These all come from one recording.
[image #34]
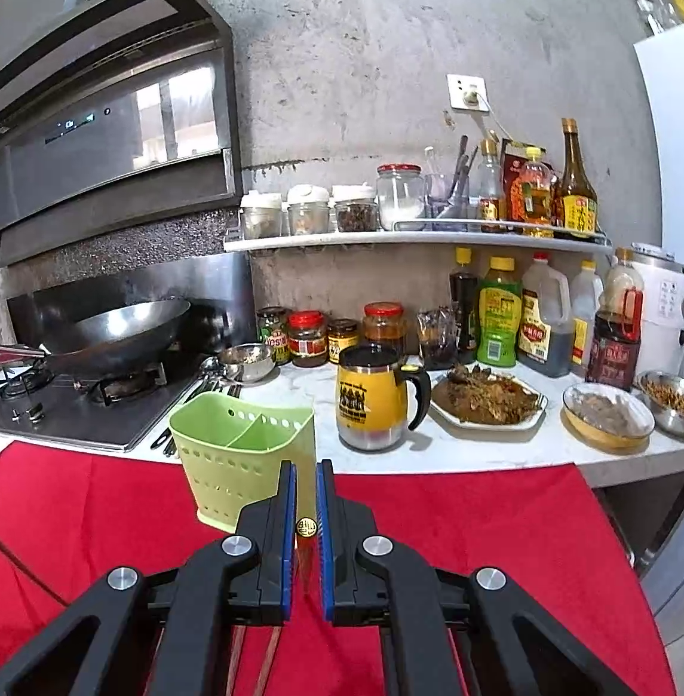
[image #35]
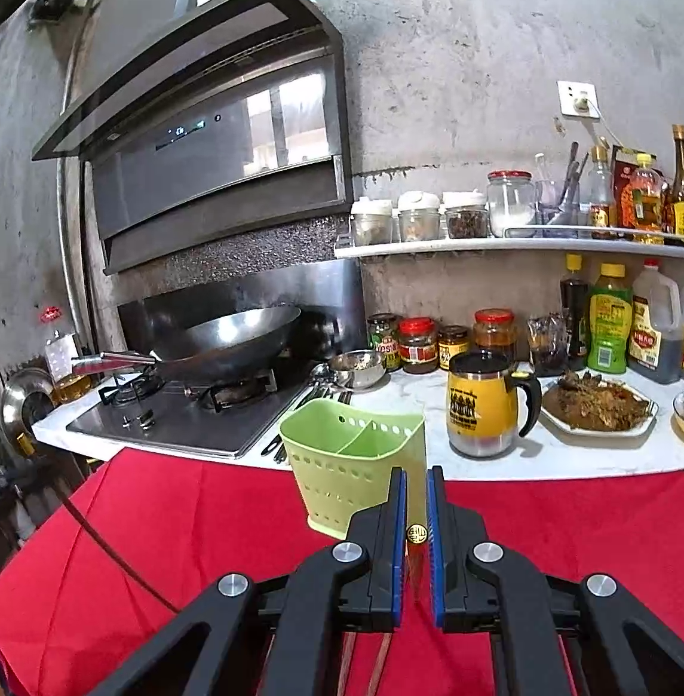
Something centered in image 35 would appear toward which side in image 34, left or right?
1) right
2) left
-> 2
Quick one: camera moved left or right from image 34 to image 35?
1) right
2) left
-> 2
